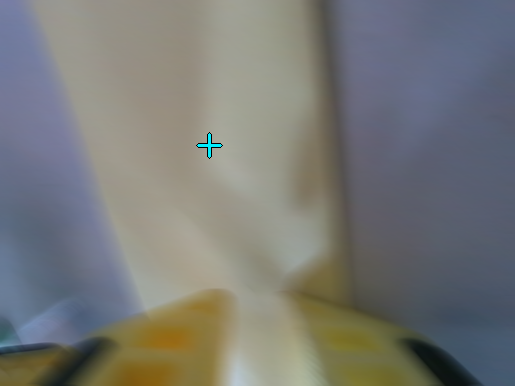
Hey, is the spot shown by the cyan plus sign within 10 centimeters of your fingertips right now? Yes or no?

Yes

